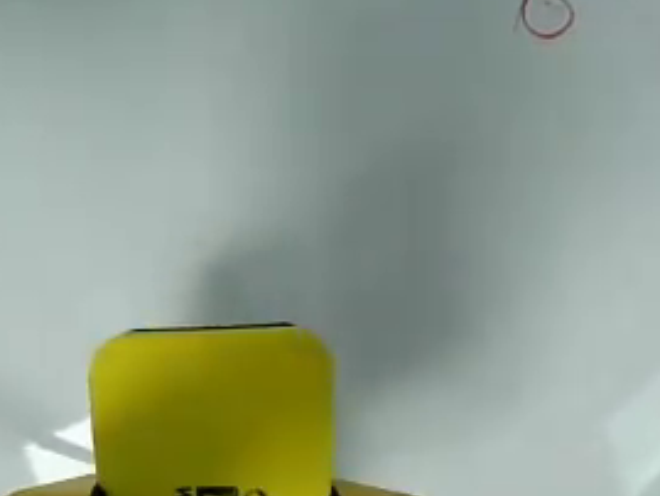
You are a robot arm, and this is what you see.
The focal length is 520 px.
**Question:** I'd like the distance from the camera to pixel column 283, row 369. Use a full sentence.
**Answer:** The distance from the camera to pixel column 283, row 369 is 9.5 cm.

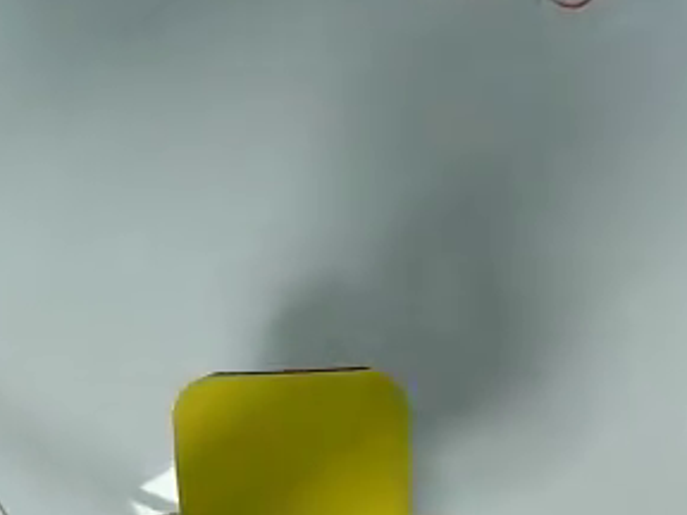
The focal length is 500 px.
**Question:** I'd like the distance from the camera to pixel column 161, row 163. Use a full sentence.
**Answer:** The distance from the camera to pixel column 161, row 163 is 18.3 cm.

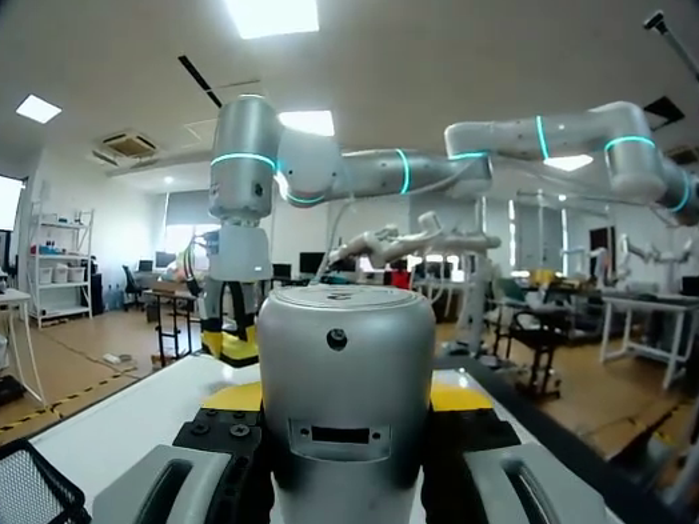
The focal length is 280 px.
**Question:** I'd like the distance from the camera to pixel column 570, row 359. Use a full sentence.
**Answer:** The distance from the camera to pixel column 570, row 359 is 228.0 cm.

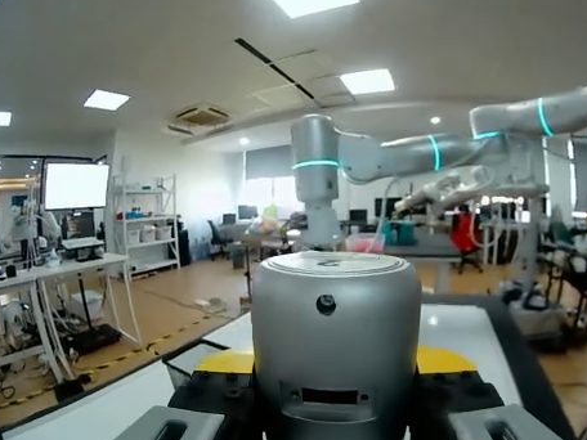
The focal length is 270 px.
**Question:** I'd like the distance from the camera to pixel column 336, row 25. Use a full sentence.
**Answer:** The distance from the camera to pixel column 336, row 25 is 195.6 cm.

